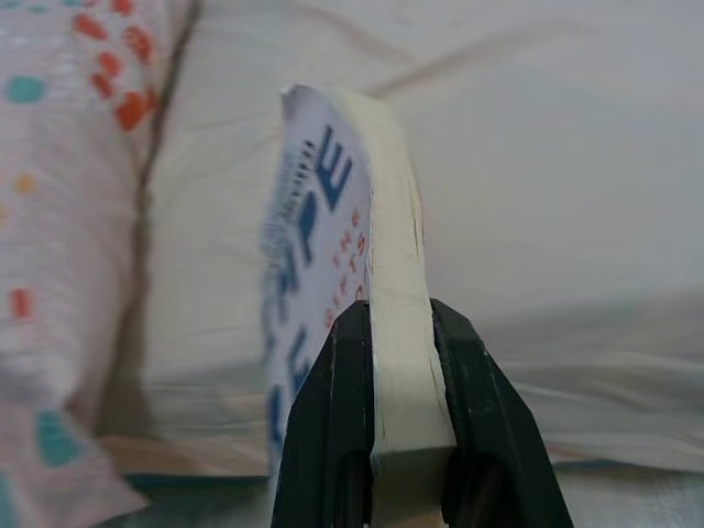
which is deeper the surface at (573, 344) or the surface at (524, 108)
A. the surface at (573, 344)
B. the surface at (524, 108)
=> B
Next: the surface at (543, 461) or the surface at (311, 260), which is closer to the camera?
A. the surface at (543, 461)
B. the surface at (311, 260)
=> A
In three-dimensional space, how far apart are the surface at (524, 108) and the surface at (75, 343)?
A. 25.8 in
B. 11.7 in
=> B
